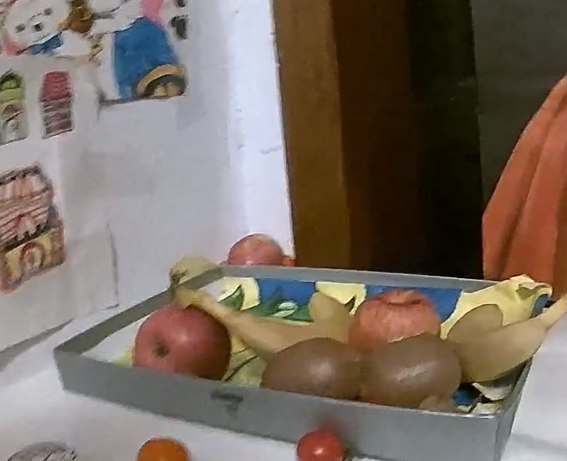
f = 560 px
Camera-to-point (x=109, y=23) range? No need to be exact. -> Approx. 55 cm.
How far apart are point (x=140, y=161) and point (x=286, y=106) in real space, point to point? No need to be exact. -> Approx. 19 cm.
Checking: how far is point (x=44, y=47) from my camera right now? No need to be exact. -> Approx. 49 cm.
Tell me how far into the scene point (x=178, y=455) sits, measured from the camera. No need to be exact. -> Approx. 30 cm.
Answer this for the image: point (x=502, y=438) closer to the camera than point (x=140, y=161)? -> Yes.
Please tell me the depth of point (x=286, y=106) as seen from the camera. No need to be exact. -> Approx. 68 cm.
